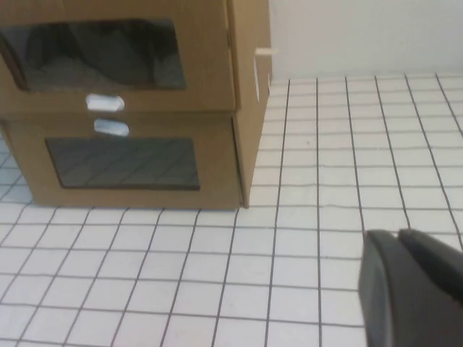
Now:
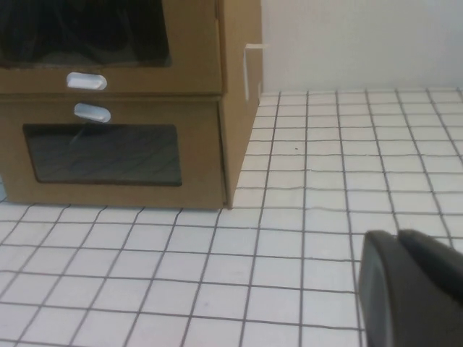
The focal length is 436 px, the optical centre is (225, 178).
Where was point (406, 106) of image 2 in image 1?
[416, 94]
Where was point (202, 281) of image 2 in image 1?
[225, 282]
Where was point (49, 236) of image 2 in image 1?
[78, 238]
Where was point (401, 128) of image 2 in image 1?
[411, 118]
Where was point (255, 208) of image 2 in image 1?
[270, 206]
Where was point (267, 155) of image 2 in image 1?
[279, 150]
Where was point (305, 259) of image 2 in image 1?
[321, 258]
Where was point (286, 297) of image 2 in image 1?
[305, 296]
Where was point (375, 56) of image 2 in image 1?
[384, 42]
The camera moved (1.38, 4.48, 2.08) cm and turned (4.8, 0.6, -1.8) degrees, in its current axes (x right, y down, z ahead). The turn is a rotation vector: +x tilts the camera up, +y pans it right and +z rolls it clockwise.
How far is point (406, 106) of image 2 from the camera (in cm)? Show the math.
In image 1: (416, 94)
Lens distortion: small
With the camera's turn undone = (416, 94) rotated by (-4.8, -0.6, 1.8) degrees = (410, 137)
Parallax in y = 137 - 106 = 31 px
Pixels from centre = 137 - 178 = -41 px
Depth = (focal length * move down - pixels from centre * move ahead) / parallax = (436 * 4.48 - (-41) * 2.08) / 31 = (1953.28 - (-85.28)) / 31 = 2038.56 / 31 = 65.8 cm
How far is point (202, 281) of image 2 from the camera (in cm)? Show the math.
In image 1: (225, 282)
Lens distortion: small
With the camera's turn undone = (225, 282) rotated by (-4.8, -0.6, 1.8) degrees = (216, 321)
Parallax in y = 321 - 281 = 40 px
Pixels from centre = 321 - 178 = 143 px
Depth = (focal length * move down - pixels from centre * move ahead) / parallax = (436 * 4.48 - 143 * 2.08) / 40 = (1953.28 - 297.44) / 40 = 1655.84 / 40 = 41.4 cm
